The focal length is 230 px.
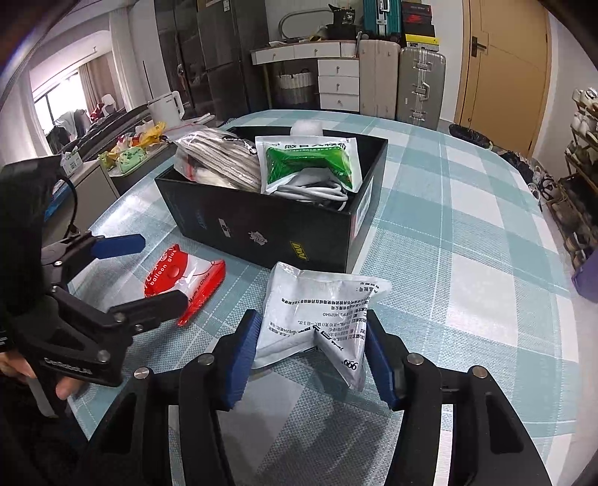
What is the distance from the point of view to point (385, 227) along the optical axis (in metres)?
0.205

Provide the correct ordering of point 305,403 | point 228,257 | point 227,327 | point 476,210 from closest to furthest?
point 305,403
point 227,327
point 228,257
point 476,210

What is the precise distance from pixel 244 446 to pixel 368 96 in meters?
1.983

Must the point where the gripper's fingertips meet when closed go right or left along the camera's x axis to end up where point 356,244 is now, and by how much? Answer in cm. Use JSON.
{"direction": "right", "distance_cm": 3.0}

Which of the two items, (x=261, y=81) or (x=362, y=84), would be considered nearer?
(x=362, y=84)

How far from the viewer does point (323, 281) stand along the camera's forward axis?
0.458ft

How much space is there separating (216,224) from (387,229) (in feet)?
0.491

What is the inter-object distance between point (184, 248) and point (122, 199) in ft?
0.804

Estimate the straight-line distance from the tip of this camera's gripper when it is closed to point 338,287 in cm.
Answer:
2.6

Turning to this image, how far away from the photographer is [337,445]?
0.098 m

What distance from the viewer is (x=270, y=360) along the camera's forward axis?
11.6cm

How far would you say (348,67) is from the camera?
1293 millimetres

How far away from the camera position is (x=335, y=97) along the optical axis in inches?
60.68

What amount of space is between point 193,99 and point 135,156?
2350 mm

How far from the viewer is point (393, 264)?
7.00 inches

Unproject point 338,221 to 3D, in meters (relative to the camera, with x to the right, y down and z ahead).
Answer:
(0.014, -0.019, 0.116)

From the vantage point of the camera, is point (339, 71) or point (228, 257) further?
point (339, 71)

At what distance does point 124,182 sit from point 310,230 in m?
0.926

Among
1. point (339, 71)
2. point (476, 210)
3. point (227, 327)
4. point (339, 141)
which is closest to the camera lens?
point (227, 327)

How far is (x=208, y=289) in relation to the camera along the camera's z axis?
0.527 feet

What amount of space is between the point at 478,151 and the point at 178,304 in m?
0.542

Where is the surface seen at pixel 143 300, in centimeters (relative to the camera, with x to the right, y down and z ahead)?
(-9.9, 2.4, 10.8)

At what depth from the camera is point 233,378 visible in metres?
0.069

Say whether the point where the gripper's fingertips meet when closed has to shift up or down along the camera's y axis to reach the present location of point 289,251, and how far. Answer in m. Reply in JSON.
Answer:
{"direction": "up", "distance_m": 0.042}

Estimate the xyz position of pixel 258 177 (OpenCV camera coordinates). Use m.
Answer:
(-0.044, -0.070, 0.183)

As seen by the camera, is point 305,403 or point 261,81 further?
point 261,81

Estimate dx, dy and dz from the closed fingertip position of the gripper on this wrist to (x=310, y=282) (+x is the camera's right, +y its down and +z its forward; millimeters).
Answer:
(-1, -23, 12)
